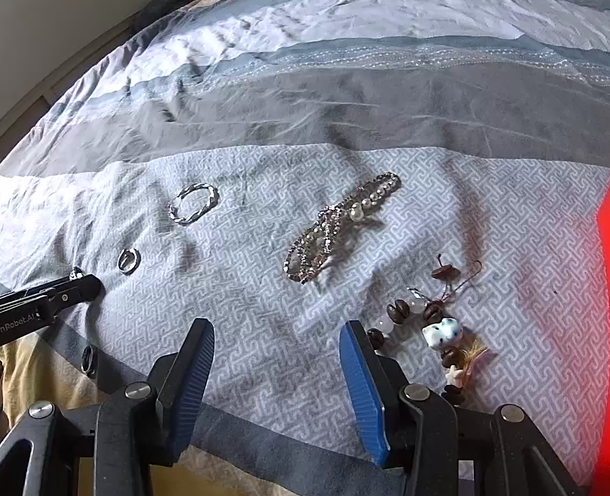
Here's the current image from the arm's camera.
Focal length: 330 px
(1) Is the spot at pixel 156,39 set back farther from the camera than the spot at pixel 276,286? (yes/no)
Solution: Yes
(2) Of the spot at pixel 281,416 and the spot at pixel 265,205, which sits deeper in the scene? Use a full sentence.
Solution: Of the spot at pixel 281,416 and the spot at pixel 265,205, the more remote from the camera is the spot at pixel 265,205.
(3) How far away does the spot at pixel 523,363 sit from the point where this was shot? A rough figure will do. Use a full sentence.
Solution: From where the picture was taken, the spot at pixel 523,363 is about 5 in away.
